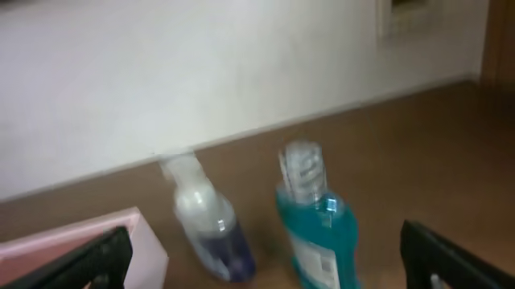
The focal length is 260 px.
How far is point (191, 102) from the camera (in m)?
0.606
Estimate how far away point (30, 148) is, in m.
0.621
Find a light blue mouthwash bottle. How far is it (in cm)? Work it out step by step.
Location: (319, 220)
Edge pixels: (286, 226), (349, 208)
Size in the image = √((349 − 286)² + (226 − 208)²) = 66 px
True size ≈ 5.3 cm
Distance from the camera = focal length × true size ÷ size in the image = 260 × 5.3 ÷ 66 = 20.9 cm
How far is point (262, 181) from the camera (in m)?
0.469
